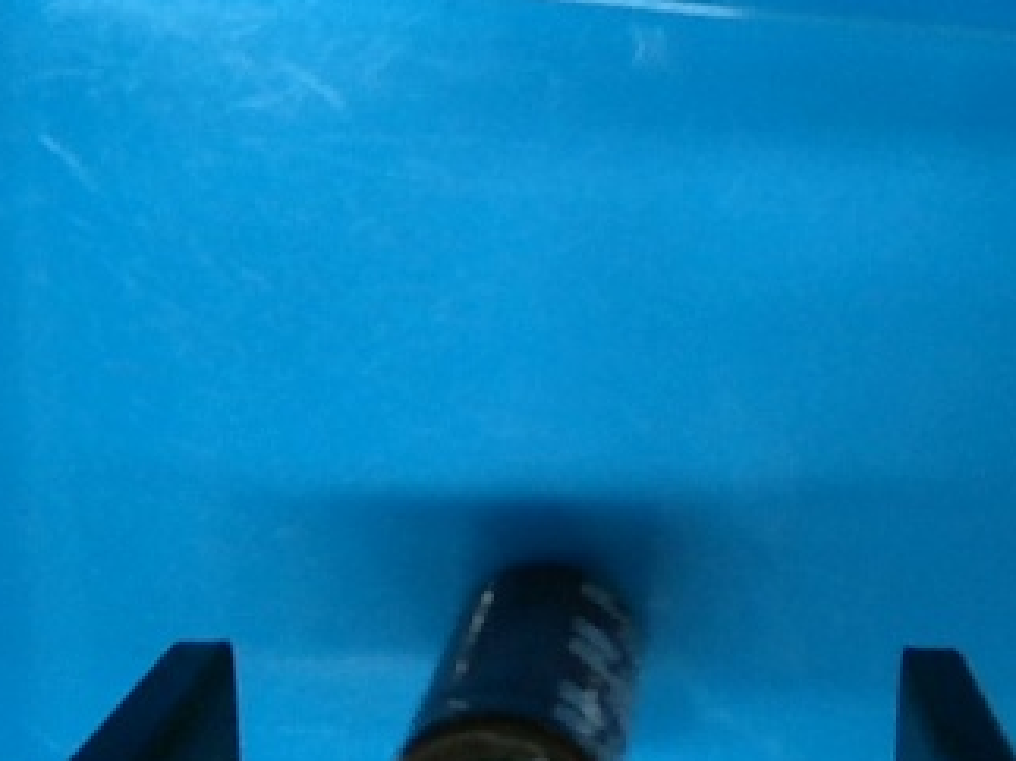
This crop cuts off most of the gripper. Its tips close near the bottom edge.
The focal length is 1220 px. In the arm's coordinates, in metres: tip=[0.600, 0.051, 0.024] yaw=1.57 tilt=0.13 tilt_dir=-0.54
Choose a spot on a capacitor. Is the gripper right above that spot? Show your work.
Capacitor: pixel (523, 740)
Spot straight below the gripper: (565, 726)
Gap right in the image ≈ -0.003 m
Gap up in the image ≈ 0.006 m
Image right, in the arm's axes = (cos(yaw), sin(yaw)) = (cos(1.57), sin(1.57)) = (0.001, 1.000)
Image up, in the arm's axes = (-sin(yaw), cos(yaw)) = (-1.000, 0.001)
Move = gap right × image right + gap up × image up = -0.003 × (0.001, 1.000) + 0.006 × (-1.000, 0.001) = (-0.006, -0.003) m
New position = tip + move = (0.600, 0.051) + (-0.006, -0.003) = (0.594, 0.048) m
Length of the move = √((-0.006)² + (-0.003)²) = 0.007 m
Lined up (within 0.02 m)? 0.007 < 0.02, so yes
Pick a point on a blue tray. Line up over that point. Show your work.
Blue tray: pixel (948, 221)
Spot straight below the gripper: (565, 726)
Gap right in the image ≈ 0.053 m
Gap up in the image ≈ 0.064 m
Image right, in the arm's axes = (cos(yaw), sin(yaw)) = (cos(1.57), sin(1.57)) = (0.001, 1.000)
Image up, in the arm's axes = (-sin(yaw), cos(yaw)) = (-1.000, 0.001)
Move = gap right × image right + gap up × image up = 0.053 × (0.001, 1.000) + 0.064 × (-1.000, 0.001) = (-0.064, 0.053) m
New position = tip + move = (0.600, 0.051) + (-0.064, 0.053) = (0.536, 0.104) m
Length of the move = √((-0.064)² + 0.053²) = 0.083 m
Lined up already (within 0.02 m)? 0.083 ≥ 0.02, so no
